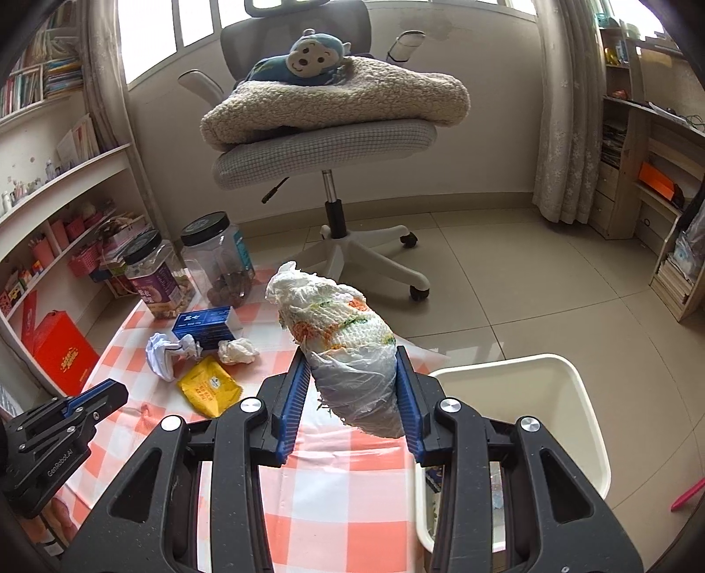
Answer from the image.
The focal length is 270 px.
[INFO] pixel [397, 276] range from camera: 0.761 m
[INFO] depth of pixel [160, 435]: 0.056 m
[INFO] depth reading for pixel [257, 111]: 0.393 m
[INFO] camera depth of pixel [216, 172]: 0.436 m
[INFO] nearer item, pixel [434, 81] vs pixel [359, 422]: pixel [359, 422]
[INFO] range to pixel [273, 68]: 0.431 m
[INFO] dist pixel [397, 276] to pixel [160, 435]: 0.732 m
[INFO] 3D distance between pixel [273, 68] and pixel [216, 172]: 0.274 m
